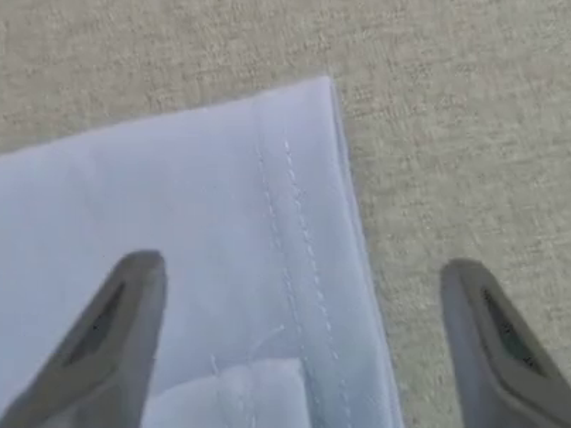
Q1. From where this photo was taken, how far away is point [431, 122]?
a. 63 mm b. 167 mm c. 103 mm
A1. b

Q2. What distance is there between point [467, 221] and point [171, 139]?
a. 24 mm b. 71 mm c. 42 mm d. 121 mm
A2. b

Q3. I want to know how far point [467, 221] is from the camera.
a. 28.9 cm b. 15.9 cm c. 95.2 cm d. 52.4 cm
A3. b

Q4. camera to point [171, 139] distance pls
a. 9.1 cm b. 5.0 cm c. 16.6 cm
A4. c

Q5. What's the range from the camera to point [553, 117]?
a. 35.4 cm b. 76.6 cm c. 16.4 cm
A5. c

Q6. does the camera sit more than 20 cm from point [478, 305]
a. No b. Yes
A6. a

